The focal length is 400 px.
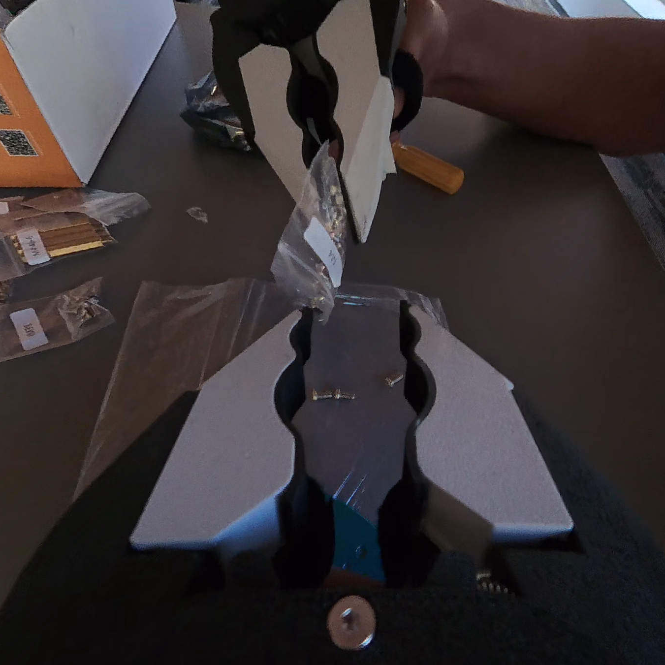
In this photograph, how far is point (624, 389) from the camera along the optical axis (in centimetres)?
19.9

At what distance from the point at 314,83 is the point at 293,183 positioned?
6.6 cm

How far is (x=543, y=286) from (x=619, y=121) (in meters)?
0.196

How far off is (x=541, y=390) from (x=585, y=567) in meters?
0.159

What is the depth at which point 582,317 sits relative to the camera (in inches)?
9.00

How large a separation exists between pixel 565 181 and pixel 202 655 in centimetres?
37.3

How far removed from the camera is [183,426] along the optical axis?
0.085 metres

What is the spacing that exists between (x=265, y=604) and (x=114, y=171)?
321 mm

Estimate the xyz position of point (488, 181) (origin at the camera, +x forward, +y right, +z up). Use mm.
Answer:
(308, 124, 118)

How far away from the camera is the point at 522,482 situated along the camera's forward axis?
0.069 m

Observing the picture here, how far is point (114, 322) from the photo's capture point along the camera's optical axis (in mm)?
218

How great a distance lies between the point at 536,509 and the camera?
64mm

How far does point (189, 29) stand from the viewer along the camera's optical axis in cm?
45.8

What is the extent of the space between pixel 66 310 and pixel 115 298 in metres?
0.024

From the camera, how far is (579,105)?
1.025 feet

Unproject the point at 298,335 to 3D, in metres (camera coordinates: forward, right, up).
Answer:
(0.121, -0.009, -0.001)

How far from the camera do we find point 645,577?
0.176ft

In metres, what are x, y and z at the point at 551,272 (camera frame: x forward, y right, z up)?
(0.250, 0.144, 0.038)

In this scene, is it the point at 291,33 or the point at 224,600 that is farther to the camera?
the point at 291,33
